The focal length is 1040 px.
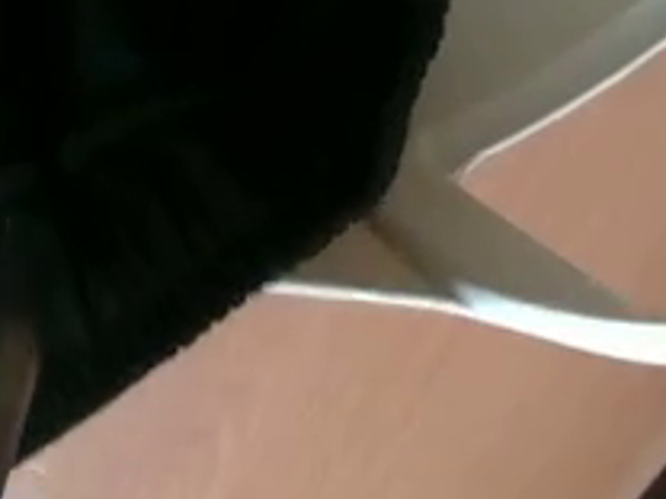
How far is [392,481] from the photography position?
2.108ft

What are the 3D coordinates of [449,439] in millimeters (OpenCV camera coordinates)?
(72, 119, 644)

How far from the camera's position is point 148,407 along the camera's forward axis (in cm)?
58.4

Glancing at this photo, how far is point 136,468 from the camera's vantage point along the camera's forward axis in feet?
1.957

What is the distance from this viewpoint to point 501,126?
26.2 cm

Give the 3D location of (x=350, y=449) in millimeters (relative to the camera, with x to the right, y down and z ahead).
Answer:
(10, 122, 628)

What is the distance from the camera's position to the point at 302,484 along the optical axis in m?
0.628

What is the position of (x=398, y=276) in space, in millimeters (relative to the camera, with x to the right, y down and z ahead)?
(13, 6, 201)

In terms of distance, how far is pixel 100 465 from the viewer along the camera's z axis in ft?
1.935

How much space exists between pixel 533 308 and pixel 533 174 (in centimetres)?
42.7

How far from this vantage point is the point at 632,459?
2.247 ft

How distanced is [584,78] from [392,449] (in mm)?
403

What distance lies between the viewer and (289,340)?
0.595 meters

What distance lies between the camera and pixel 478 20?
297mm
